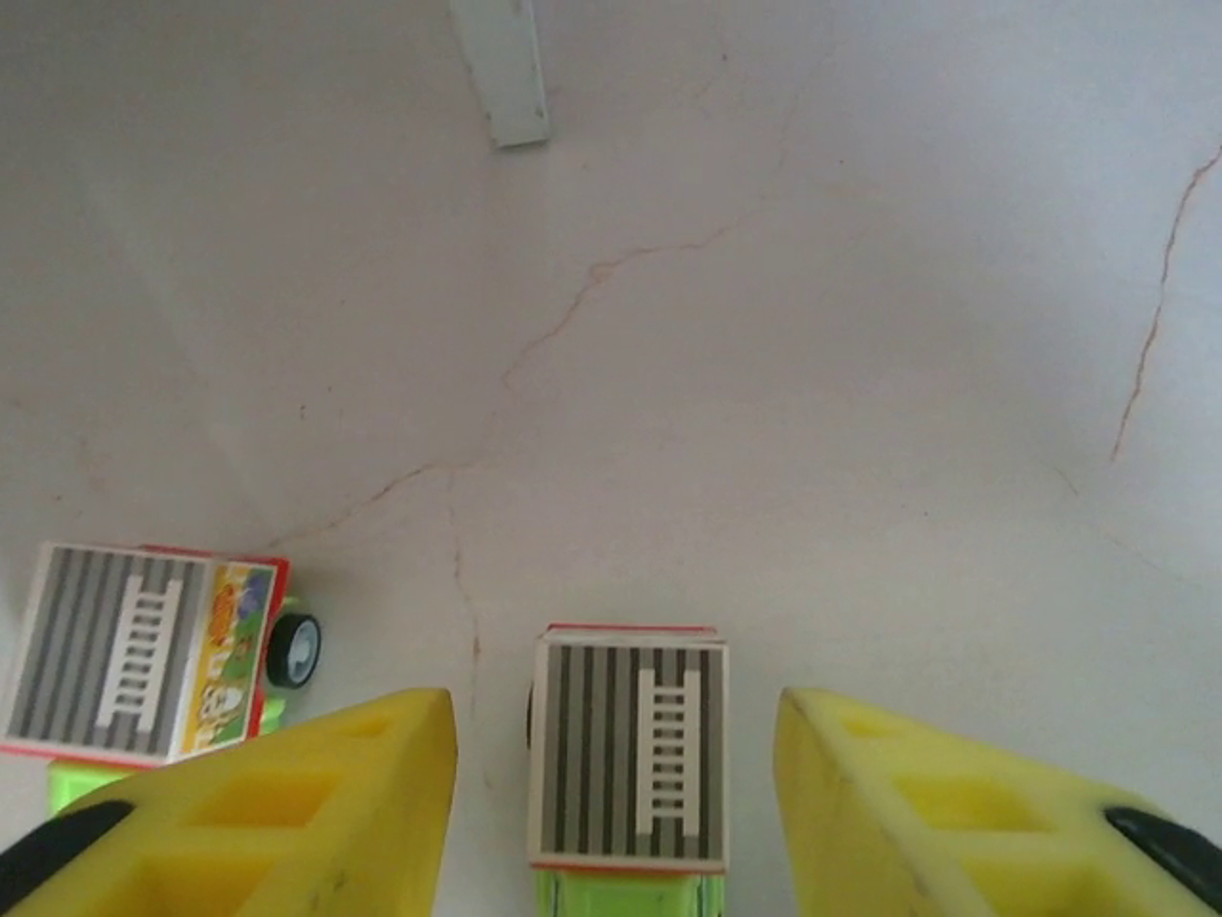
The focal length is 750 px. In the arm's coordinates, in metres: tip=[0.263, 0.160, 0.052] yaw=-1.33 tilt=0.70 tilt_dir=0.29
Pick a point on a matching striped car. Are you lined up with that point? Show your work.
Matching striped car: pixel (144, 660)
Going straight down, the gripper lands at: (619, 723)
Offset right in the picture ≈ -0.066 m
Offset up in the picture ≈ 0.008 m
Picture right, in the arm's axes = (cos(yaw), sin(yaw)) = (cos(-1.33), sin(-1.33)) = (0.238, -0.971)
Picture up, in the arm's axes = (-sin(yaw), cos(yaw)) = (0.971, 0.238)
Move = offset right * picture right + offset up * picture up = -0.066 * (0.238, -0.971) + 0.008 * (0.971, 0.238) = (-0.008, 0.066) m
New position = tip + move = (0.263, 0.160) + (-0.008, 0.066) = (0.255, 0.226) m
Length of the move = sqrt((-0.008)^2 + 0.066^2) = 0.066 m
Lined up (within 0.02 m)? 0.066 >= 0.02, so no
